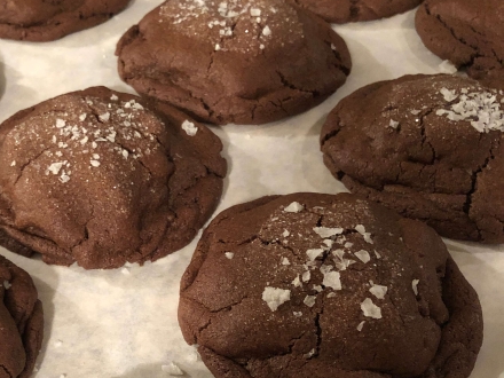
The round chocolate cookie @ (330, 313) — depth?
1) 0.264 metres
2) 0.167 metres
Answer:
1
